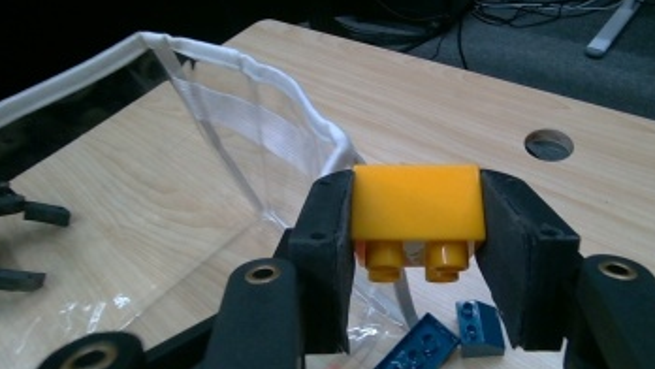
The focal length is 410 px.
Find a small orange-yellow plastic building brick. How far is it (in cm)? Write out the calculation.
Position in the image: (416, 202)
Endpoints: (417, 166), (417, 264)
Apparent size = 264 − 166 = 98 px
True size ≈ 2.4 cm
Distance from the camera = focal length × true size / apparent size = 410 × 2.4 / 98 = 10.0 cm
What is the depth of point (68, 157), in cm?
53.3
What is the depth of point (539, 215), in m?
0.079
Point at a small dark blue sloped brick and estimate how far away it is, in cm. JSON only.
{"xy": [424, 347], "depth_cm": 29.8}
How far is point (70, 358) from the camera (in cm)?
5.3
